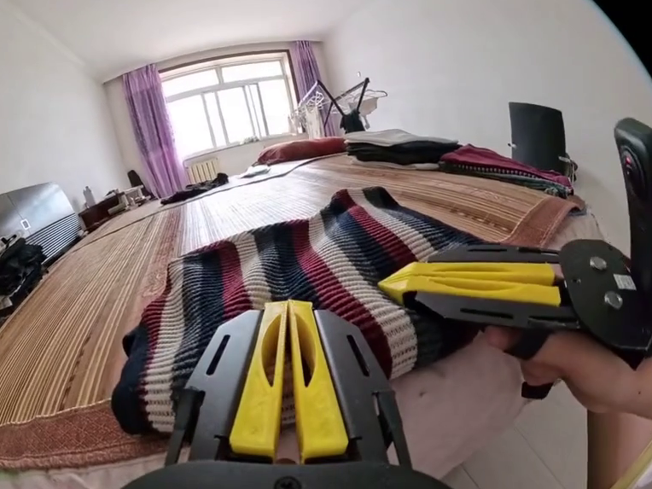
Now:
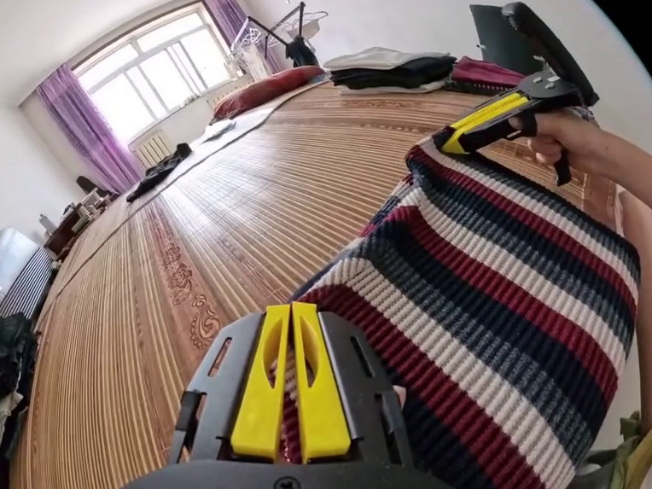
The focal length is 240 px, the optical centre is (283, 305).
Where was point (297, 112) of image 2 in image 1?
[315, 169]
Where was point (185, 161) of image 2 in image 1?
[218, 187]
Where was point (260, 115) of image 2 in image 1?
[290, 167]
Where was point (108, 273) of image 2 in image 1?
[121, 244]
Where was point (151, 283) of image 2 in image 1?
[145, 253]
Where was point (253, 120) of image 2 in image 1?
[282, 169]
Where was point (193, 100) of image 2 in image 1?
[252, 141]
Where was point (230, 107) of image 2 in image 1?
[272, 155]
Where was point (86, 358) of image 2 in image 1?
[76, 287]
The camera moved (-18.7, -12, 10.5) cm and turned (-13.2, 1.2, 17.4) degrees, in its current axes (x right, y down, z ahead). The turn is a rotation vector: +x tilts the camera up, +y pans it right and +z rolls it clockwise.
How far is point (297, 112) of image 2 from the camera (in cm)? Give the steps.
In image 1: (315, 169)
Lens distortion: too large to triangulate
Estimated depth ~ 86.7 cm
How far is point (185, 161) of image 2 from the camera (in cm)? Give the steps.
In image 1: (218, 187)
Lens distortion: too large to triangulate
Estimated depth ~ 121.2 cm
